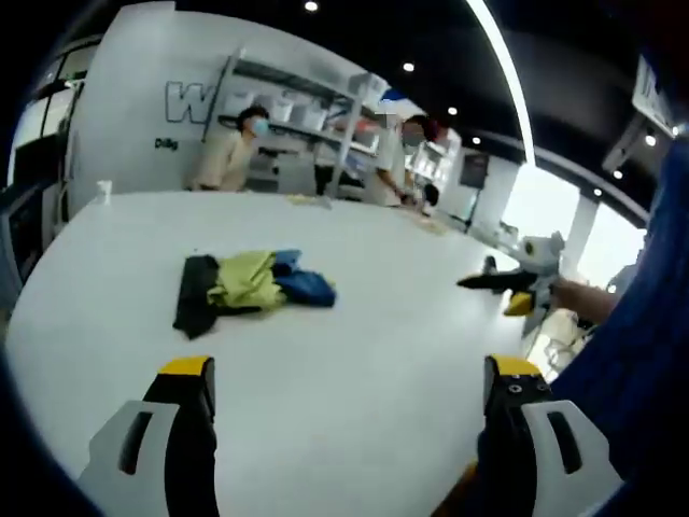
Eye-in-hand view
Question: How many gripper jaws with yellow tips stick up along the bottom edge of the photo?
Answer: Two jaws

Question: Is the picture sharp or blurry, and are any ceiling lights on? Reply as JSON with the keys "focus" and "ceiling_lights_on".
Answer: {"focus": "blurry", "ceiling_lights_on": true}

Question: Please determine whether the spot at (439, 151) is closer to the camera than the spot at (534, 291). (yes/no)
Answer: no

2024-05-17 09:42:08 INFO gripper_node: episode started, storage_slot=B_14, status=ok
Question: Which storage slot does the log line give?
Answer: The log line gives the storage slot as B_14.

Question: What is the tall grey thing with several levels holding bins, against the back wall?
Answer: A shelving rack

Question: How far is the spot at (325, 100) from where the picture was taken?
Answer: The camera's distance to the spot at (325, 100) comes out to 256.1 cm.

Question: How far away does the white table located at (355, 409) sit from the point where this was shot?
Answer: Measured from the camera, the white table located at (355, 409) is 23.2 cm away.

